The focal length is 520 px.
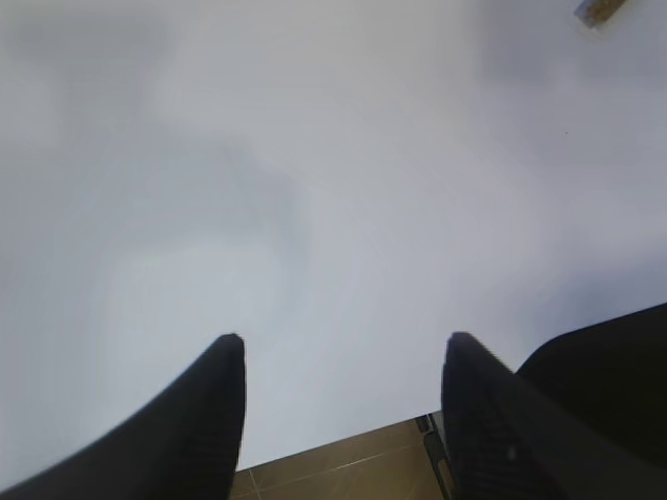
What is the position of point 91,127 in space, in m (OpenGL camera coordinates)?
(-0.156, 0.079, -0.334)

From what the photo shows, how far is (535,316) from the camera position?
1.095 feet

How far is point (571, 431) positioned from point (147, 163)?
0.31 metres

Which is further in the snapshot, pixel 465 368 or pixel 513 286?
pixel 513 286

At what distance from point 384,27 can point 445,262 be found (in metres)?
0.15

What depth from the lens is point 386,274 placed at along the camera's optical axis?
1.100 feet

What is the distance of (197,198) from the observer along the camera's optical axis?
33.6 cm

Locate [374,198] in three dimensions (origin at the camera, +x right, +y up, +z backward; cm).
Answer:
(2.6, 3.3, -33.0)

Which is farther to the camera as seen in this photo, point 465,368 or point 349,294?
point 349,294

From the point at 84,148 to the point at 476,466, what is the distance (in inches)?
12.63

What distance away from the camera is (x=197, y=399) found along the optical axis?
0.09m

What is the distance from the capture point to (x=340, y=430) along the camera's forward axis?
1.143ft

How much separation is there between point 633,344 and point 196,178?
29.8 centimetres

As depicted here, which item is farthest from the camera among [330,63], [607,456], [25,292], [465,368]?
[25,292]

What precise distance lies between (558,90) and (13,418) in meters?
0.42

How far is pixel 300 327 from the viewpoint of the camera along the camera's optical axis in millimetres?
342

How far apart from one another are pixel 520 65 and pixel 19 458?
420 mm

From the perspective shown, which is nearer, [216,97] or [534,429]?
[534,429]

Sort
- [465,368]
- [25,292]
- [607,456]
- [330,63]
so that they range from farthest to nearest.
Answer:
[25,292] > [330,63] > [465,368] > [607,456]

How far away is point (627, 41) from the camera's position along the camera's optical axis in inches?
12.31

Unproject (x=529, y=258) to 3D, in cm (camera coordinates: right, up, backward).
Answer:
(12.5, -0.6, -33.0)

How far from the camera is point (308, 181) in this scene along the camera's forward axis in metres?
0.33

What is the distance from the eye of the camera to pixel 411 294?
33.6 cm
